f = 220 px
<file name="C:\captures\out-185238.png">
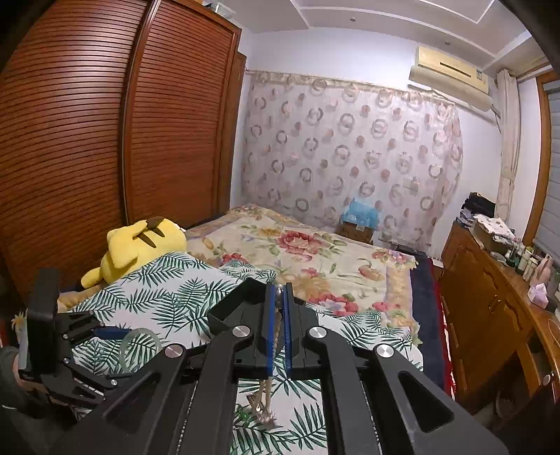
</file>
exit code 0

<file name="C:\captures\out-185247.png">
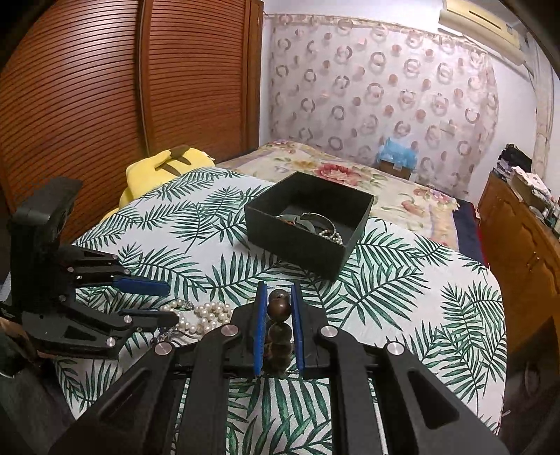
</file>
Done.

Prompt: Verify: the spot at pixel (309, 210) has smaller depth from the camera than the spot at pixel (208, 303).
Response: no

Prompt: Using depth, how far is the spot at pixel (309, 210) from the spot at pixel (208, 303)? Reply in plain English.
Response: It's about 0.21 m.

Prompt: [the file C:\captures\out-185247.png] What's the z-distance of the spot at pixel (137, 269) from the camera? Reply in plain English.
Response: It's roughly 0.24 m from the lens.

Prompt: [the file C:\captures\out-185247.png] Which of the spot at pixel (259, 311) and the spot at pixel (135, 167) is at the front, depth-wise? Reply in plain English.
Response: The spot at pixel (259, 311).

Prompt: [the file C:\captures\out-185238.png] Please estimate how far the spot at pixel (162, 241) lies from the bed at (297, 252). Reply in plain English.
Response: Looks like 0.73 m.

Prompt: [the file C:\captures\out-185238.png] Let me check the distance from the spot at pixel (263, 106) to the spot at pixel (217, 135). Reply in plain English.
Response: I'd say 1.08 m.

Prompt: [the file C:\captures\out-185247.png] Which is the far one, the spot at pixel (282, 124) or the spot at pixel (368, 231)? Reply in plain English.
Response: The spot at pixel (282, 124) is deeper.

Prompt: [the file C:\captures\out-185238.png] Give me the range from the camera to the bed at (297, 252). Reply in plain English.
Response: Its depth is about 1.23 m.

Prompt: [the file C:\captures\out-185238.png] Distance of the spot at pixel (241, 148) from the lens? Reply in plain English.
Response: Roughly 2.30 m.

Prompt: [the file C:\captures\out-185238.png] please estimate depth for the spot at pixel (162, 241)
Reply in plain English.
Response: Somewhere near 0.76 m.

